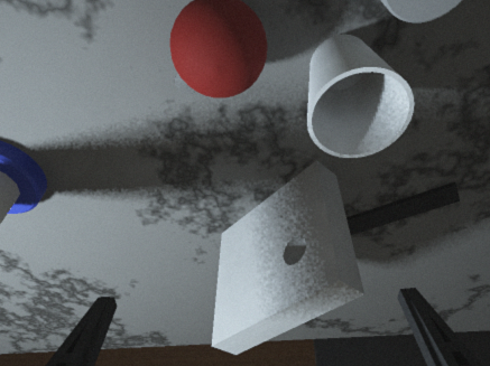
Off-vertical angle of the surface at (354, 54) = 8 deg
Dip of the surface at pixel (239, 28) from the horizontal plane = 52 deg
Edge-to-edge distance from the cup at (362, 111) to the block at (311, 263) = 66 millimeters
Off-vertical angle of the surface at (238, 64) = 64 deg
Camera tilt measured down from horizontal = 47 deg
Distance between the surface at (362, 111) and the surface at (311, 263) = 127 millimeters
